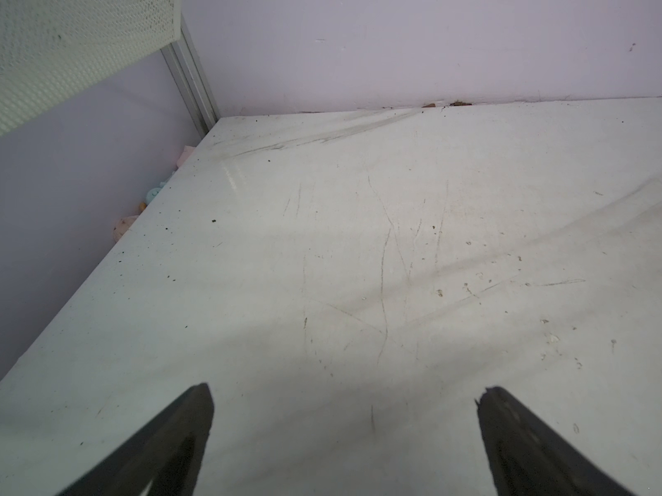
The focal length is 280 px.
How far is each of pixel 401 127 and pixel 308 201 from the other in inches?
6.47

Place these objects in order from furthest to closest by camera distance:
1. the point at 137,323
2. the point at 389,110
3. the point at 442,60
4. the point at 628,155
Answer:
the point at 389,110 → the point at 442,60 → the point at 628,155 → the point at 137,323

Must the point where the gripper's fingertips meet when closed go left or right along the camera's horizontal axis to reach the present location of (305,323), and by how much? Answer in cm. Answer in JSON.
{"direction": "left", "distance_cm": 2.4}

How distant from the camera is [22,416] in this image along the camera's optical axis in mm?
187

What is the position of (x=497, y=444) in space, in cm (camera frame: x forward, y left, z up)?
(9.0, -5.6, -6.1)

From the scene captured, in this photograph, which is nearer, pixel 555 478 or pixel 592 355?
pixel 555 478

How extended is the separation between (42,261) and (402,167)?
1.119 feet

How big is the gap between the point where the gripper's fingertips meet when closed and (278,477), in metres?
0.083

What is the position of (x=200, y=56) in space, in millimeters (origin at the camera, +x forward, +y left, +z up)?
(396, 179, 249)

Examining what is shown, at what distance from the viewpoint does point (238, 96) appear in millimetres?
424

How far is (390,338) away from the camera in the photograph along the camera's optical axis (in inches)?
7.05

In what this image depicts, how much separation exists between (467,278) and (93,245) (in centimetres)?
35.5

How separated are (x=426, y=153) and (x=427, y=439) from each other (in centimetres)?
25.7

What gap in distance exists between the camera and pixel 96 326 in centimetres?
22.3

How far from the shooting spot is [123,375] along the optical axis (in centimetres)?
19.3

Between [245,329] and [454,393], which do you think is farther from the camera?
[245,329]

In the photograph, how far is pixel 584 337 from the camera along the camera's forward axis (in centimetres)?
16.0

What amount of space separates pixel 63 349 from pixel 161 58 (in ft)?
1.139

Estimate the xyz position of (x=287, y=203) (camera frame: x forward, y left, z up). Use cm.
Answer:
(28.4, 4.2, 4.2)

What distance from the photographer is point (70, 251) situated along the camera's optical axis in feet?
0.918

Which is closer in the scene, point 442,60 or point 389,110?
point 442,60

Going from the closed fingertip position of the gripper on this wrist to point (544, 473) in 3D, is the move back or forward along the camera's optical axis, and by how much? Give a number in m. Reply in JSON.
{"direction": "back", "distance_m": 0.029}

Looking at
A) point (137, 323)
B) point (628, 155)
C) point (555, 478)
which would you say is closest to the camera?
point (555, 478)

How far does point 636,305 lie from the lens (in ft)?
0.546

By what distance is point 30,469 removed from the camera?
0.166 meters

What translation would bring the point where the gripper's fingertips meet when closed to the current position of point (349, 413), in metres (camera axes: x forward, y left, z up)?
(0.060, -0.004, -0.037)

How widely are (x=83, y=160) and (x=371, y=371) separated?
1.084 ft
